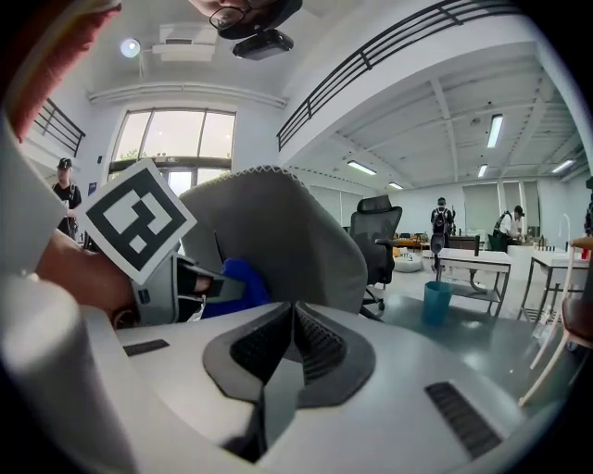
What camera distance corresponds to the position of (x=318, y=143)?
2.484 meters

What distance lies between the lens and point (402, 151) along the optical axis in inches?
110.47

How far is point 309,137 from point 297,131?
788mm

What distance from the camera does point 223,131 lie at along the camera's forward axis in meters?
3.406

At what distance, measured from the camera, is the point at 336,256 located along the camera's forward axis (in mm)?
189

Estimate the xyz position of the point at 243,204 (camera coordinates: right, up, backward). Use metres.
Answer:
(-0.072, 0.041, -0.179)

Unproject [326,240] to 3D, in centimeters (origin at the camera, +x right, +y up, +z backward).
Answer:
(3.8, -0.8, -17.6)

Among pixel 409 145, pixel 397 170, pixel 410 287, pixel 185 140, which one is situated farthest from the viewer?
pixel 397 170

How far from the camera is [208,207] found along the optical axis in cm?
20.2

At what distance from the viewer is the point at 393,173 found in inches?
165.56

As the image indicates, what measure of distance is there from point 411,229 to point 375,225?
239.90 inches

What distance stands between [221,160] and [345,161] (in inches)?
141.08

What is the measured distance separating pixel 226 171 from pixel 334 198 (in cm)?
398.8

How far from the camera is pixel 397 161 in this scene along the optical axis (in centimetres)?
339.3

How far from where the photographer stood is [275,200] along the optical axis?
0.164 meters

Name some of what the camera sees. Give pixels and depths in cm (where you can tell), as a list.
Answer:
- black office chair [379, 231]: 119.9 cm
- teal bin [436, 300]

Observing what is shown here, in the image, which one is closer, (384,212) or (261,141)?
(384,212)

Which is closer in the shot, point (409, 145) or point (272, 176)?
point (272, 176)
